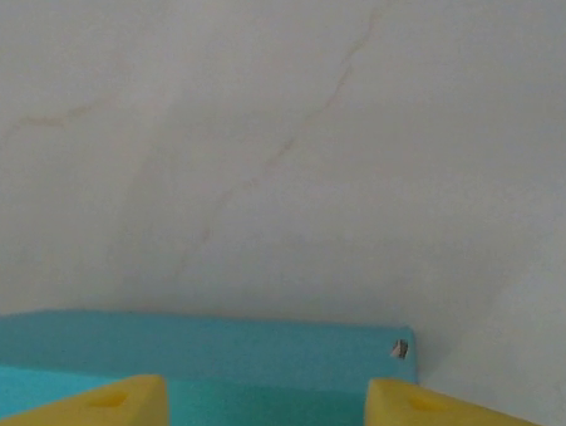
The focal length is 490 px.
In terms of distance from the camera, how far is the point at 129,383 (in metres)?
0.083

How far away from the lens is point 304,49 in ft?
0.818

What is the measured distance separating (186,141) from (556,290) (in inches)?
7.46

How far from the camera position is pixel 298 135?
0.809 ft

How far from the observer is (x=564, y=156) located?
0.681ft

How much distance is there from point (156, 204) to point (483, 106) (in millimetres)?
171

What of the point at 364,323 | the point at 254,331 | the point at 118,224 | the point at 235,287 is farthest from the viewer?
the point at 118,224

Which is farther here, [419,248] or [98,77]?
[98,77]

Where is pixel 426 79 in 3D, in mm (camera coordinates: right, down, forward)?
(65, -61, 229)

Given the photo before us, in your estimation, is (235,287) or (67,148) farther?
(67,148)

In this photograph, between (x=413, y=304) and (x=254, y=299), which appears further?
(x=254, y=299)

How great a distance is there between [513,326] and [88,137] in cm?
24.6

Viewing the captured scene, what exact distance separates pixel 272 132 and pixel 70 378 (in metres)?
0.158

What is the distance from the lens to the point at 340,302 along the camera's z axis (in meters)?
0.233

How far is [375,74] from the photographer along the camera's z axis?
9.31 inches

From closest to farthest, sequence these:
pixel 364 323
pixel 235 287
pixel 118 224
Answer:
pixel 364 323, pixel 235 287, pixel 118 224

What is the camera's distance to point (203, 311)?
10.06 inches

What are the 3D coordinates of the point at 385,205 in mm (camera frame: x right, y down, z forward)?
(47, -3, 230)

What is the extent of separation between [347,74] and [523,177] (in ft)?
0.303

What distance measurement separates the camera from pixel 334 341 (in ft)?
0.610

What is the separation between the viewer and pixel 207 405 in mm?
116

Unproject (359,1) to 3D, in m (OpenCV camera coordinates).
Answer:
(0.037, -0.102, 0.242)

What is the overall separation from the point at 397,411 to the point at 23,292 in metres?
0.285
